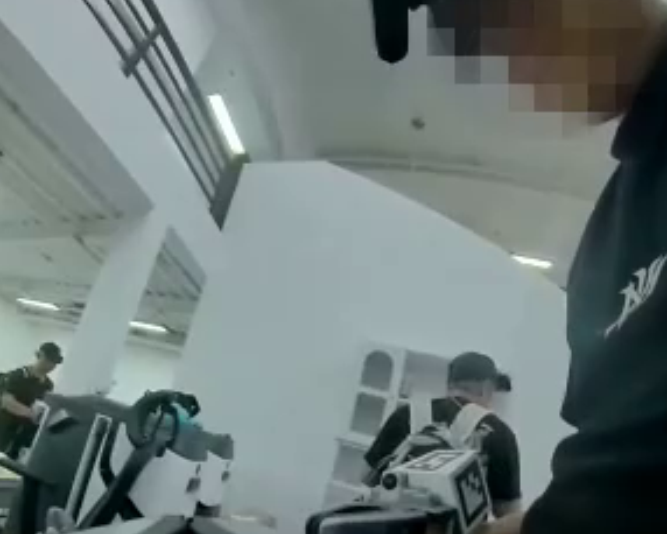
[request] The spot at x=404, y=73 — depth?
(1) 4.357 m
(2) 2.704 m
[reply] (1)
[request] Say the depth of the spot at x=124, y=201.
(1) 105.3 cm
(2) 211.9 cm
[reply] (2)
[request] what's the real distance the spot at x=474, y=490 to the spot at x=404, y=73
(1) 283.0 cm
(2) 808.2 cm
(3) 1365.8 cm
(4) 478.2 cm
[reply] (4)
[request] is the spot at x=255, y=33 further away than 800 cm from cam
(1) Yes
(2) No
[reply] (2)
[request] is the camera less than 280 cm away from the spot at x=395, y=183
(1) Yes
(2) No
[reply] (2)
